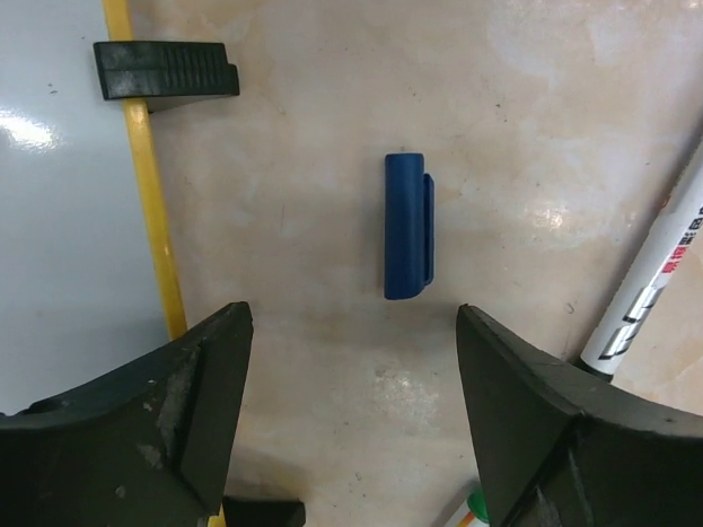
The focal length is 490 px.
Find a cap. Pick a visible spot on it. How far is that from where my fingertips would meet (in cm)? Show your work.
Where the fingertips would meet: pixel (349, 319), depth ≈ 14.9 cm
Cap: pixel (409, 227), depth ≈ 13.9 cm
Forward = object depth − fingertip depth = 13.9 − 14.9 = -1.0 cm
Right of the fingertips ≈ 1.7 cm
Down from the fingertips ≈ -2.7 cm
Distance = √(forward² + right² + down²) = √((-1.0)² + 1.7² + (-2.7)²) = 3.3 cm
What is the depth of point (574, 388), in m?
0.090
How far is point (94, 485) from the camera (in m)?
0.061
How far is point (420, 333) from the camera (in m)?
0.155
